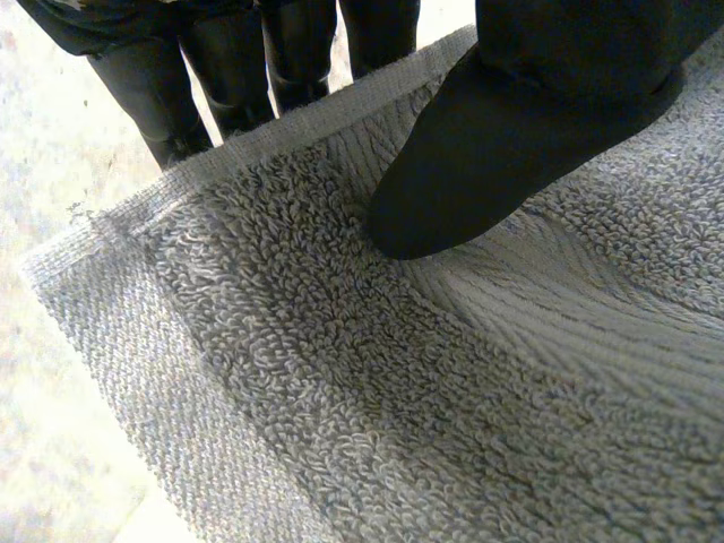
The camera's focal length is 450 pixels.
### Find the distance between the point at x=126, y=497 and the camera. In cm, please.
~50.7 cm

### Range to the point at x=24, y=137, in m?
~0.456 m

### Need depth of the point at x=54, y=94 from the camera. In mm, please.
~464 mm

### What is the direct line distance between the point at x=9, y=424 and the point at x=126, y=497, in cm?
~14.6 cm

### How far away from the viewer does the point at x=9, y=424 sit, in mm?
~462 mm

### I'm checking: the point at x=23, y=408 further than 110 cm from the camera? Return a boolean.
False

